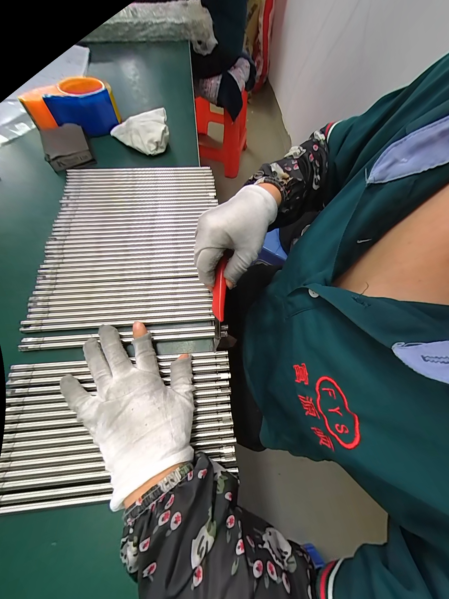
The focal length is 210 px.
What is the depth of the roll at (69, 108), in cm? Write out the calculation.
Edge pixels: (19, 101), (115, 101)
Actual size: about 17.7 cm
Size in the image = 115 - 19 = 96 px
Distance = focal length * actual size / size in the image = 210 * 17.7 / 96 = 38.7 cm
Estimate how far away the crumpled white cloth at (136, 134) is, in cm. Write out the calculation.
Edge pixels: (110, 132), (169, 131)
Actual size: about 10.9 cm
Size in the image = sqrt((169 - 110)^2 + (132 - 131)^2) = 59 px
Distance = focal length * actual size / size in the image = 210 * 10.9 / 59 = 38.8 cm
